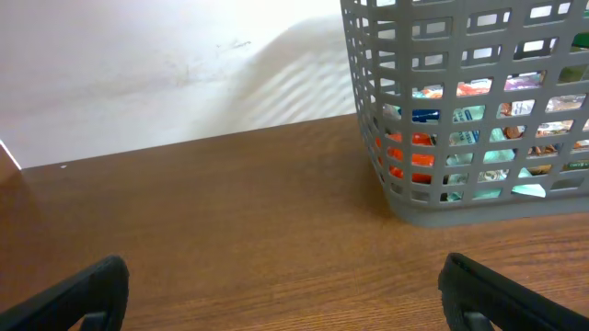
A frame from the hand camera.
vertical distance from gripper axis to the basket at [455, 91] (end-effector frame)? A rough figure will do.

Shift 2 cm up to line up.

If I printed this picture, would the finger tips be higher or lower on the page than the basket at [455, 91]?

The finger tips are lower in the picture.

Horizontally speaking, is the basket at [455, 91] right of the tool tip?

yep

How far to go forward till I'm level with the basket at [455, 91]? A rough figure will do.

Around 17 cm to go.

